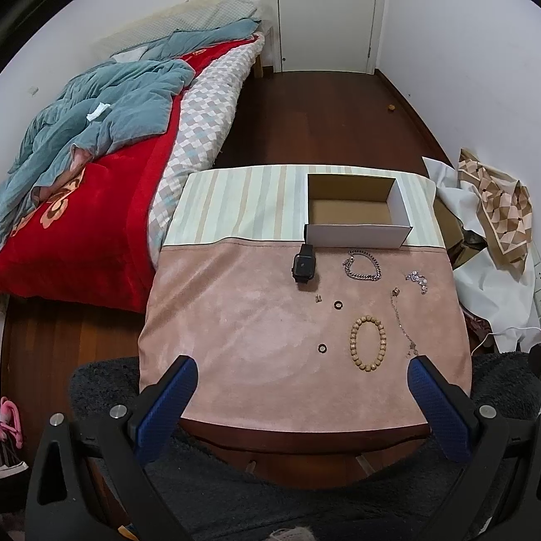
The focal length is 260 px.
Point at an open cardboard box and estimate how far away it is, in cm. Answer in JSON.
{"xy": [357, 236], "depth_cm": 41.8}
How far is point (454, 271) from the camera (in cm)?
80.6
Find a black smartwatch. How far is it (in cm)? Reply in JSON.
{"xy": [304, 265], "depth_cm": 39.1}
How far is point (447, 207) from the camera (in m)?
0.820
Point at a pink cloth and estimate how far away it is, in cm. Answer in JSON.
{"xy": [237, 333], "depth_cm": 39.4}
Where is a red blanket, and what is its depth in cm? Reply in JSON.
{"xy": [90, 207], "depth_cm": 43.8}
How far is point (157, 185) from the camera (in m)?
0.478
